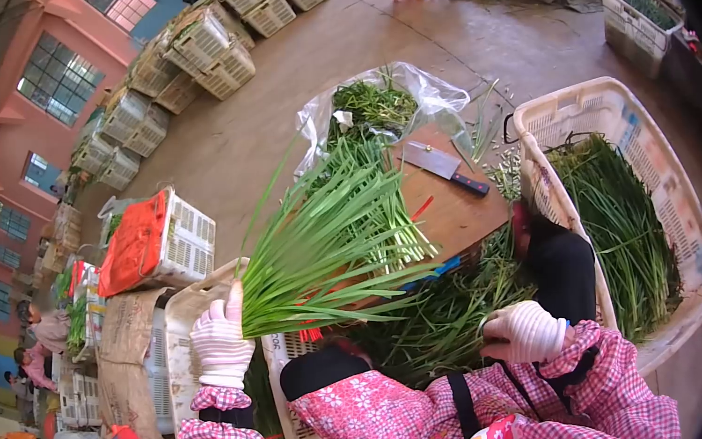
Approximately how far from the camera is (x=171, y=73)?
220.3cm

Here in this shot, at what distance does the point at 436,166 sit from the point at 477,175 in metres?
0.108

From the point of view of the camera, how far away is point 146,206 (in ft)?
3.949

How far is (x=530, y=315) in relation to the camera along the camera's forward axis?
31.4cm

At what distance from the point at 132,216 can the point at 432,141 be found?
1.504 m

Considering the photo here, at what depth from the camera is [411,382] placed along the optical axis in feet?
1.990

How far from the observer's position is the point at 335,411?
412 millimetres

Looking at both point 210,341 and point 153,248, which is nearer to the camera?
point 210,341

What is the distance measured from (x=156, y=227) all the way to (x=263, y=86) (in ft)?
4.991

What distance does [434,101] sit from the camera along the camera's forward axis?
2.768 feet

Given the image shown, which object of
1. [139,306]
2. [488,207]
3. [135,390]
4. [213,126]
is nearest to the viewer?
[488,207]

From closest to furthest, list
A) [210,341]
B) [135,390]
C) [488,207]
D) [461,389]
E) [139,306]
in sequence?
[210,341], [461,389], [488,207], [135,390], [139,306]

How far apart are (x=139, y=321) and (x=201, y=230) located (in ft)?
1.925

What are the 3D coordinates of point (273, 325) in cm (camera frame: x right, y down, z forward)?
(-10.3, 14.4, 36.3)

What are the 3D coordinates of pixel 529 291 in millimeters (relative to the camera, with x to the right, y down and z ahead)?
(400, 148, 533)

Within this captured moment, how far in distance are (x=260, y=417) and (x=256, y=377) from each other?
15.4cm

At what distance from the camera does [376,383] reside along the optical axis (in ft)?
1.599

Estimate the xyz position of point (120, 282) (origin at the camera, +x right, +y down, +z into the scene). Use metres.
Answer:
(-1.108, 0.300, 1.046)

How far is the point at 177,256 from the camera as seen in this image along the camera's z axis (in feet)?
3.660

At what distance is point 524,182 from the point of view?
0.752m

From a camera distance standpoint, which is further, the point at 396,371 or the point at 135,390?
the point at 135,390

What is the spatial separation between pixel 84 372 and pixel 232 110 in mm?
2734

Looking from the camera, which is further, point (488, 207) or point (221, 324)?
point (488, 207)
